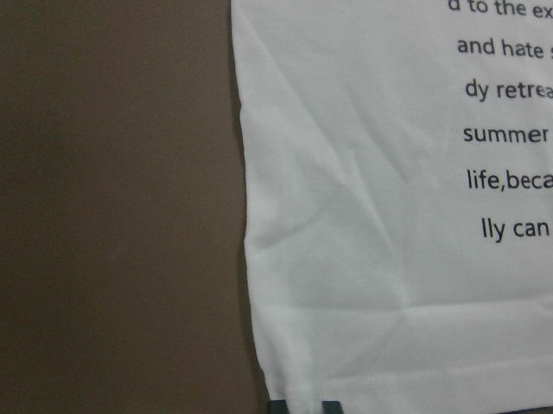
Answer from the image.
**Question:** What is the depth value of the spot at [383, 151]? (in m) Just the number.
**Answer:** 0.178

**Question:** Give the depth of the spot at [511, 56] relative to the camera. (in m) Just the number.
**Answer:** 0.198

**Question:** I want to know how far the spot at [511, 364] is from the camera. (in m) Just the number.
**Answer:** 0.174

